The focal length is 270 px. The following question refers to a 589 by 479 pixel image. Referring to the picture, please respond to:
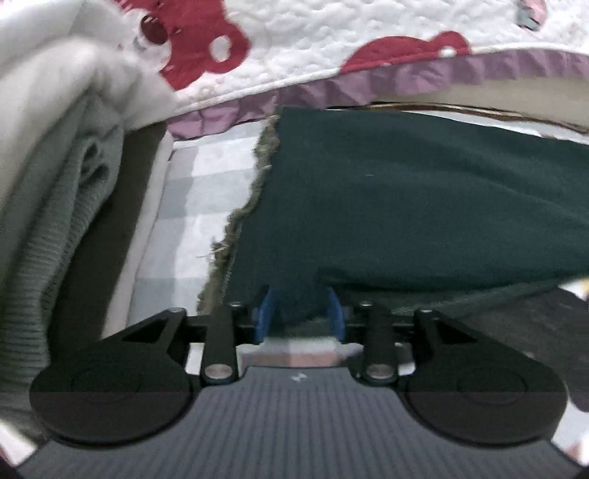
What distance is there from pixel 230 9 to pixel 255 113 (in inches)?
6.04

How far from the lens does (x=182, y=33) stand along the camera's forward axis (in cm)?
26.4

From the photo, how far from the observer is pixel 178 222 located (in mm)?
266

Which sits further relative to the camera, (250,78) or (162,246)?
(250,78)

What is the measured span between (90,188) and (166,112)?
0.157 m

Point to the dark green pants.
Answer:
[422, 205]

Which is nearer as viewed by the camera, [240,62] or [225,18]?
[225,18]

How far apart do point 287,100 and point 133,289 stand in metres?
0.294

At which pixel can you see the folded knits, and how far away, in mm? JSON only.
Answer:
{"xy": [62, 205], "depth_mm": 113}

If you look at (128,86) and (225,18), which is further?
(225,18)

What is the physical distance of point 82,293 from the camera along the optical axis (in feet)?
0.457

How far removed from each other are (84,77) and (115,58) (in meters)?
0.054

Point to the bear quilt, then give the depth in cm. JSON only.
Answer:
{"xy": [312, 55], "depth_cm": 29.9}

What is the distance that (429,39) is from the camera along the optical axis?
26.4 cm

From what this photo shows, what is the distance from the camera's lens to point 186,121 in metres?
0.350

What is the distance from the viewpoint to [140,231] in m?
0.227

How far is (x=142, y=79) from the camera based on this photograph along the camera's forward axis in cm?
19.0

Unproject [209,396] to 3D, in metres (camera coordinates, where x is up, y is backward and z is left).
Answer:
(-0.037, -0.052, 0.020)

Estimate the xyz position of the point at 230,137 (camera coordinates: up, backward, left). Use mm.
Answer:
(124, -343, 89)

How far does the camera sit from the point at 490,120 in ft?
1.044
